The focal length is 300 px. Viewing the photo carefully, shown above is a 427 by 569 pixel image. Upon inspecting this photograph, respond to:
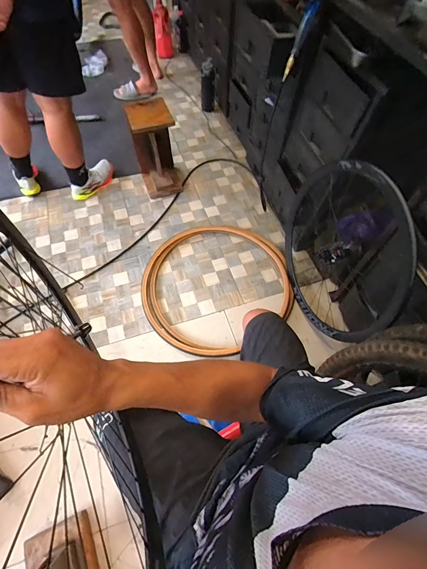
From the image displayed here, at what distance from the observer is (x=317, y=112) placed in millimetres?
1065

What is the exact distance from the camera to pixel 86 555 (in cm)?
85.4

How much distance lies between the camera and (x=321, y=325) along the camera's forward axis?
115.3 cm

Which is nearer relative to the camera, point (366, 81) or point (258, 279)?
point (366, 81)

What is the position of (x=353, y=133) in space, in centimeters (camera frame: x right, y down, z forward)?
(43.6, -47.2, 92.7)

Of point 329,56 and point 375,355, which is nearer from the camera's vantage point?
point 375,355

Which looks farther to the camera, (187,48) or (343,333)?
(187,48)

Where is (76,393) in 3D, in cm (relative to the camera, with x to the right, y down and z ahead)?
(-11.8, 9.4, 25.6)

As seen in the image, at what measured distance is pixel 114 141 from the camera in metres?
1.66

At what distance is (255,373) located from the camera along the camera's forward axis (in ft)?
1.29

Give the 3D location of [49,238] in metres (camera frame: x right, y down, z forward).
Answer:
(-0.812, -0.228, 1.469)

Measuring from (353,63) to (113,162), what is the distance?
1303mm

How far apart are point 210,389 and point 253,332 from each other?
40.2cm

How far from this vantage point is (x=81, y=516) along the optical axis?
89.8cm

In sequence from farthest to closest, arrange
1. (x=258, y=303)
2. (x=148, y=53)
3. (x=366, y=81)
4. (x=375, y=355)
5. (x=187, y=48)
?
(x=187, y=48)
(x=148, y=53)
(x=258, y=303)
(x=366, y=81)
(x=375, y=355)

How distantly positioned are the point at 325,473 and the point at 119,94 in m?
2.47

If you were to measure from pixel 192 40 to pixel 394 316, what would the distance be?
230.5 centimetres

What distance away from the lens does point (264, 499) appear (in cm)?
26.7

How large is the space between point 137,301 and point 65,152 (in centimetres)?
74.3

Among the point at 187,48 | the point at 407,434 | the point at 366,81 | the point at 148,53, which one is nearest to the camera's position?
the point at 407,434

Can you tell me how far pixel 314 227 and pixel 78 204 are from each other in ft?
3.88

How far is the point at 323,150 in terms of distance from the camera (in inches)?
43.35

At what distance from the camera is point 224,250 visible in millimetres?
1462
